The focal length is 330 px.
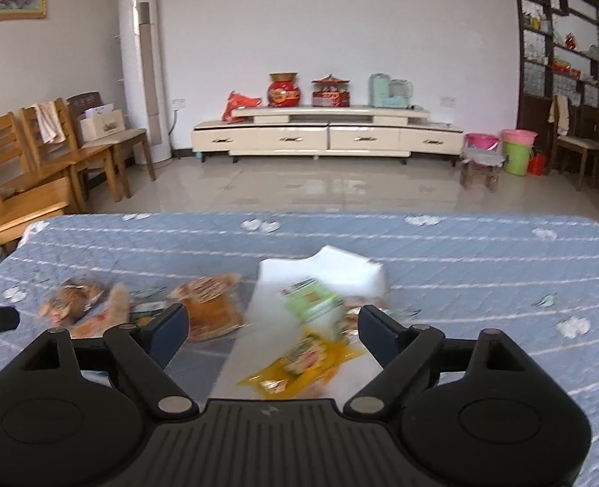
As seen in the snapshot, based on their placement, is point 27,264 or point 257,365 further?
point 27,264

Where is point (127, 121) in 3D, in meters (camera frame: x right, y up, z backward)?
(-1.409, 1.001, -2.315)

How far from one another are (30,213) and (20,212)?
8.6cm

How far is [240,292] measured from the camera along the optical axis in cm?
42.3

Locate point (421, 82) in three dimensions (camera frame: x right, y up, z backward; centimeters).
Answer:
(98.1, 124.8, -225.4)

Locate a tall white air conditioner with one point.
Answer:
(144,74)

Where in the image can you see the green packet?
[314, 302]

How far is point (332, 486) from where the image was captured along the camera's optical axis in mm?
41

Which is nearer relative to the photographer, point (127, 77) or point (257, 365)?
point (257, 365)

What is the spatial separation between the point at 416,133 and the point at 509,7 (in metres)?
1.52

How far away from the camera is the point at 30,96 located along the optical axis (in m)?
1.38

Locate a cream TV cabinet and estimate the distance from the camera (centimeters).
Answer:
[327,136], 235.3 centimeters

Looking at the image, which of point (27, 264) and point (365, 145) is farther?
point (365, 145)

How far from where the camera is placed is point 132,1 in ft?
5.91

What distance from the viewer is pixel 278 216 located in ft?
1.99

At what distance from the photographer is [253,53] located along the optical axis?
2267mm

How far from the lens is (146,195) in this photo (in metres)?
1.97

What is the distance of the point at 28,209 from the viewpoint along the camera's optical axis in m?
0.84

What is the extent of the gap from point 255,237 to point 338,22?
2299mm

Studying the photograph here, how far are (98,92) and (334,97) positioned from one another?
1.77 m

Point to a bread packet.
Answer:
(208, 304)
